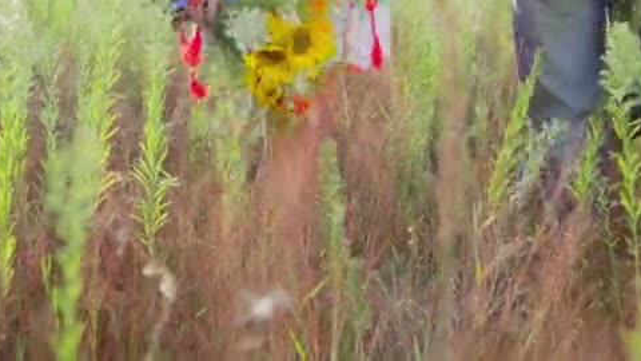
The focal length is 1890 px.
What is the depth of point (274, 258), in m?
3.43
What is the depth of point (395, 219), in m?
4.61
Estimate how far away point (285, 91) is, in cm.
390.9
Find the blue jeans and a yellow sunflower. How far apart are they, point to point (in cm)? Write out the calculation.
Blue jeans: pixel (585, 7), depth ≈ 452.4 cm
Yellow sunflower: pixel (303, 40), depth ≈ 384.5 cm
Difference in the image plane ≈ 69.5 cm
Depth difference = 452.4 − 384.5 = 67.9 cm
Total distance = √(difference in the image plane² + depth difference²) = √(69.5² + 67.9²) = 97.2 cm
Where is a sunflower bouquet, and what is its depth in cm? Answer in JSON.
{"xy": [269, 42], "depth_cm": 382.1}
